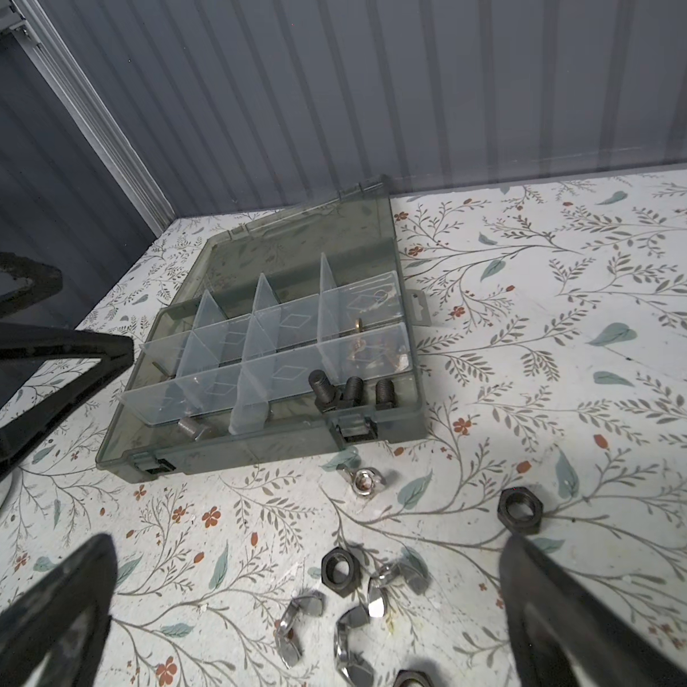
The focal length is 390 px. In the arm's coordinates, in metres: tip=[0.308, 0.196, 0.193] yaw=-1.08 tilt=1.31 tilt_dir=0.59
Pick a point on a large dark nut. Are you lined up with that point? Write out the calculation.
Large dark nut: pixel (342, 583)
Spot straight below the gripper: (430, 684)
Offset right in the picture ~ -0.043 m
Offset up in the picture ~ 0.047 m
Picture right, in the arm's axes = (cos(yaw), sin(yaw)) = (cos(-1.08), sin(-1.08)) = (0.471, -0.882)
Picture up, in the arm's axes = (-sin(yaw), cos(yaw)) = (0.882, 0.471)
Move = offset right * picture right + offset up * picture up = -0.043 * (0.471, -0.882) + 0.047 * (0.882, 0.471) = (0.021, 0.060) m
New position = tip + move = (0.308, 0.196) + (0.021, 0.060) = (0.329, 0.256) m
Length of the move = sqrt(0.021**2 + 0.060**2) = 0.064 m
Lined up (within 0.02 m)? 0.064 >= 0.02, so no
